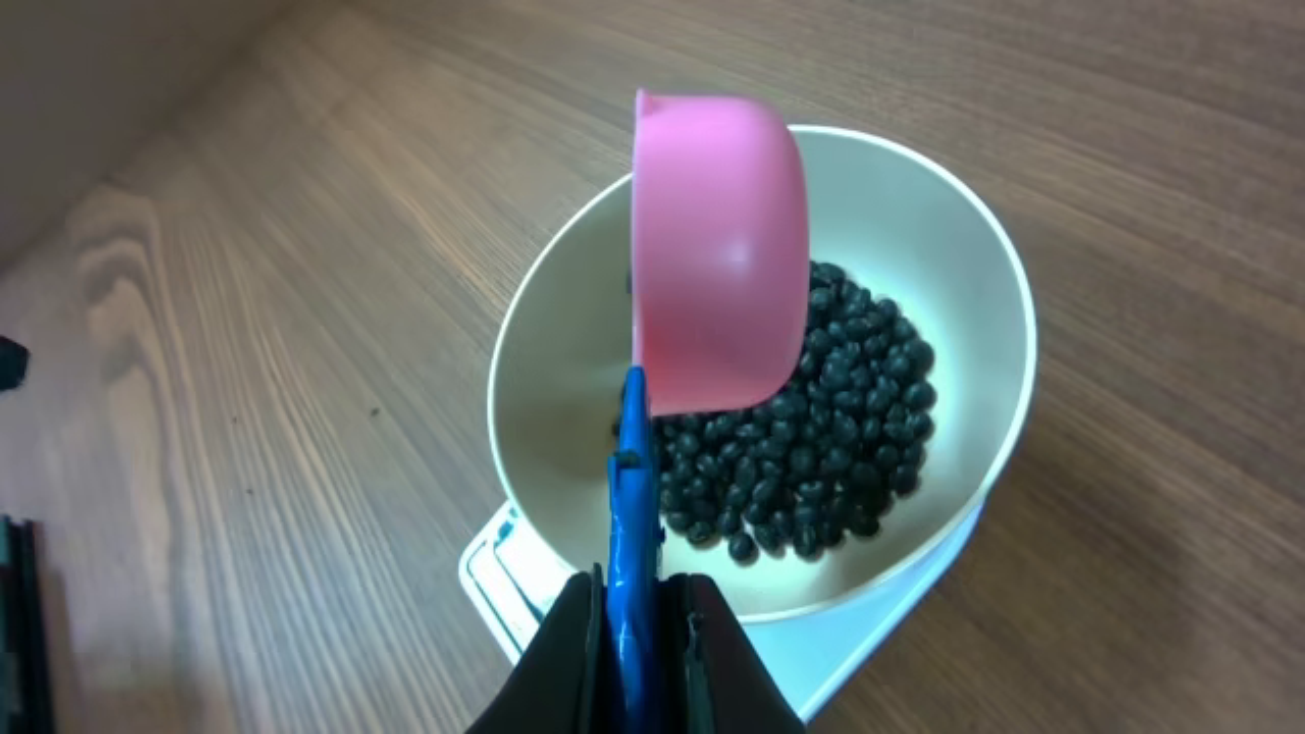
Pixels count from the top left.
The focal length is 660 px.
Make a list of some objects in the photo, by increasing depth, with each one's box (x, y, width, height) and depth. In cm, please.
1. black bean: [820, 447, 32, 30], 22.4 cm
2. black bean: [789, 444, 29, 33], 22.4 cm
3. black bean: [752, 477, 29, 29], 22.5 cm
4. white bowl: [487, 126, 549, 496], 22.5 cm
5. black bean: [752, 524, 31, 29], 22.5 cm
6. black bean: [830, 412, 30, 35], 22.5 cm
7. black bean: [771, 510, 22, 30], 22.5 cm
8. black bean: [728, 532, 28, 31], 22.7 cm
9. black bean: [903, 381, 33, 29], 22.8 cm
10. black bean: [903, 338, 31, 35], 23.2 cm
11. black bean: [803, 328, 33, 29], 24.0 cm
12. white kitchen scale: [459, 504, 522, 218], 29.1 cm

